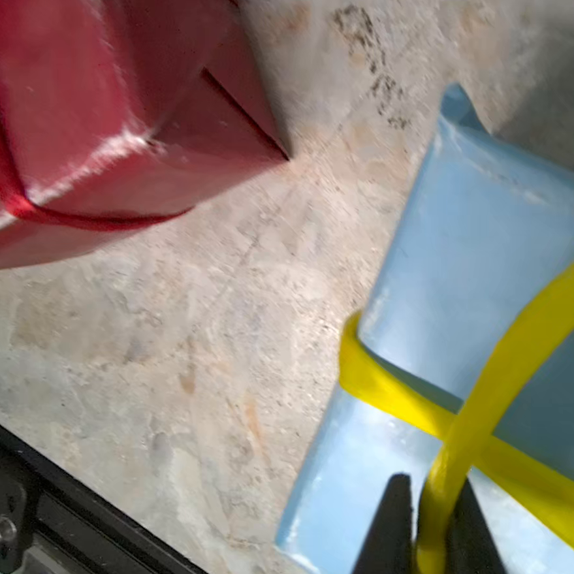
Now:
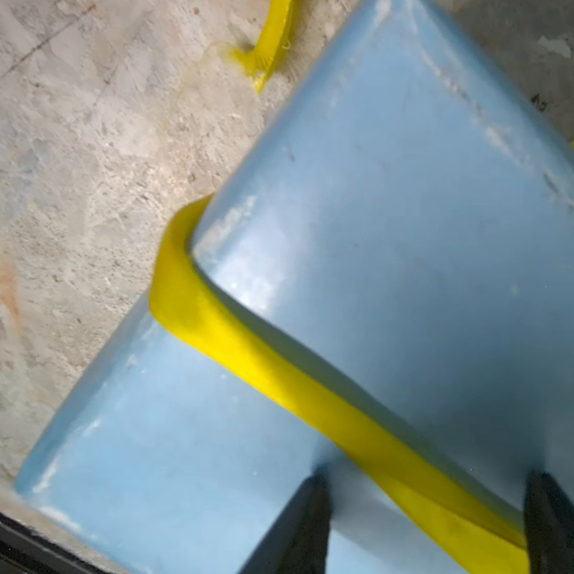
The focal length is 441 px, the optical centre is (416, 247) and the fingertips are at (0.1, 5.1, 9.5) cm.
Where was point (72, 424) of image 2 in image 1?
[305, 482]
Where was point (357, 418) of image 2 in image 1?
[490, 438]
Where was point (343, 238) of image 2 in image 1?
[450, 299]
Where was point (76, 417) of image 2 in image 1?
[307, 476]
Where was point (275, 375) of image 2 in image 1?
[424, 411]
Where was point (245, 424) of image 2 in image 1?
[413, 460]
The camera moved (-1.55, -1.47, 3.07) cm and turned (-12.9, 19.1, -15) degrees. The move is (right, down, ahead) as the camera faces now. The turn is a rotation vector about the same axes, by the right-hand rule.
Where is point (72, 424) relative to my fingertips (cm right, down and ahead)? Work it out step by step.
Match in image 1: (305, 482)
Lens distortion: small, but non-square pixels can throw off triangulation
Depth ≈ 9.1 cm
Right of the camera ≈ -7.2 cm
Down from the camera ≈ 3.4 cm
From the fingertips = (right, down, depth) - fingertips = (-7.2, 3.4, 9.1) - (0.1, 5.1, 9.5) = (-7.3, -1.7, -0.4) cm
Is that point where the fingertips would close? no
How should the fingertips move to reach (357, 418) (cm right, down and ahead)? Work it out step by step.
Match in image 1: (490, 438)
Lens distortion: small
Corrected for the turn = (490, 438) rotated by (12.9, -19.1, 15) degrees = (306, 324)
Disparity in y = 324 - 418 = -94 px
Pixels from centre = 324 - 247 = 77 px
Depth = (focal length · move down - pixels from centre · move ahead) / disparity = (441 · (-1.47) - 77 · 3.07) / (-94) = (-648.27 - 236.39) / (-94) = -884.66 / (-94) = 9.4 cm
Right of the camera ≈ -1.3 cm
Down from the camera ≈ 3.4 cm
From the fingertips = (right, down, depth) - fingertips = (-1.3, 3.4, 9.4) - (0.1, 5.1, 9.5) = (-1.4, -1.7, -0.1) cm
Is that point where the fingertips would close? maybe
